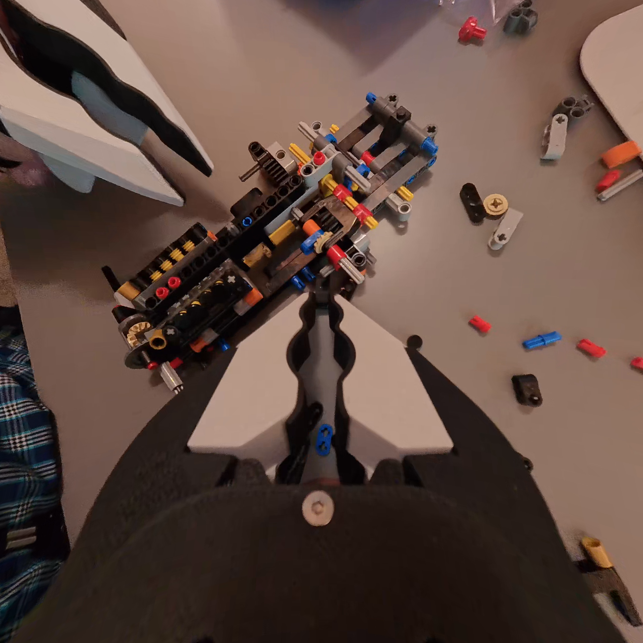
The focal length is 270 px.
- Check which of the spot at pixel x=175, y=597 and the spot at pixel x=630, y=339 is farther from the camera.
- the spot at pixel x=630, y=339
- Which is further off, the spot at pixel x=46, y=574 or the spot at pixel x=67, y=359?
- the spot at pixel x=67, y=359
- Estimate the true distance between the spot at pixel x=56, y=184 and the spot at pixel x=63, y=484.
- about 21.1 cm
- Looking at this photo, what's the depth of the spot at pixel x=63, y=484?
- about 16.5 cm
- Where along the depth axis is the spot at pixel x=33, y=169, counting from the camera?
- about 16.1 cm
